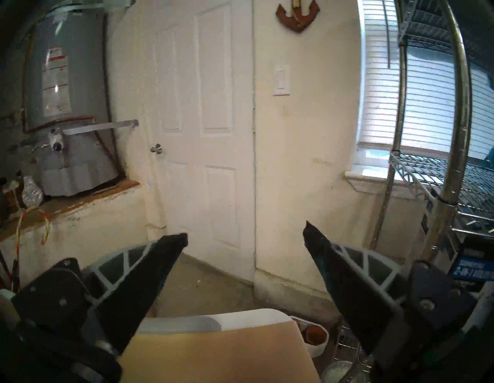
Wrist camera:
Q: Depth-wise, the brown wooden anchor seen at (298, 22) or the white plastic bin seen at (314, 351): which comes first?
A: brown wooden anchor
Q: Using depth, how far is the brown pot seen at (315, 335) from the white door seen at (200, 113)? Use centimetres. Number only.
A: 127.2
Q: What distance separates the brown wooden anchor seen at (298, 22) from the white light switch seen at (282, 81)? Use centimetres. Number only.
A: 21.7
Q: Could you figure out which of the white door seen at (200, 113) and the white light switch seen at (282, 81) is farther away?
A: white door
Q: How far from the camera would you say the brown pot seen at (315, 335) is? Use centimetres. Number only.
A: 79.2
